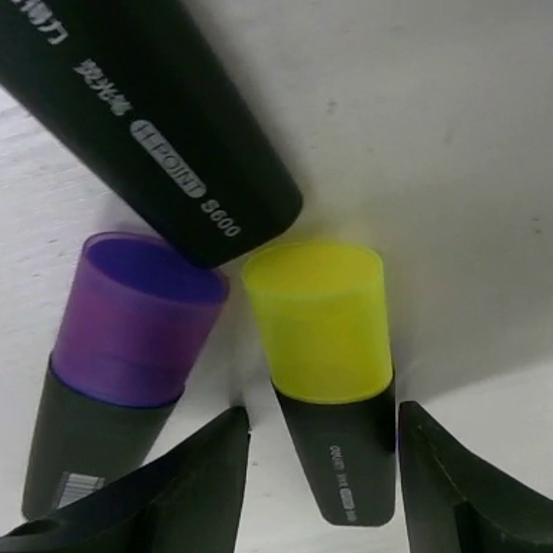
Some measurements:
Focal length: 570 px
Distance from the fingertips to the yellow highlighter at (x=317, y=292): 5 cm.
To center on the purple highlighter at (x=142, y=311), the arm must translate left.
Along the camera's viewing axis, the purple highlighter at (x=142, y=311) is 10 cm out.
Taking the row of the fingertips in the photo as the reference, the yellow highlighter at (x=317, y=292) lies above it.
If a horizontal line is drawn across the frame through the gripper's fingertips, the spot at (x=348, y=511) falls below it.
